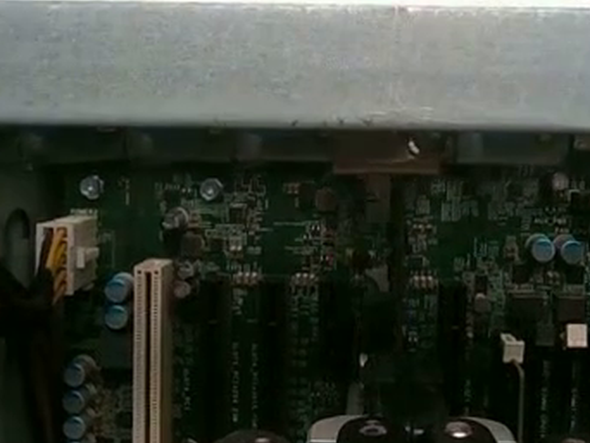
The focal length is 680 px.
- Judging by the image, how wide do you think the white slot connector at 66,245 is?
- 2.0cm
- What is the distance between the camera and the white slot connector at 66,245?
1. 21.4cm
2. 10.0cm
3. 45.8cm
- 1. 21.4cm
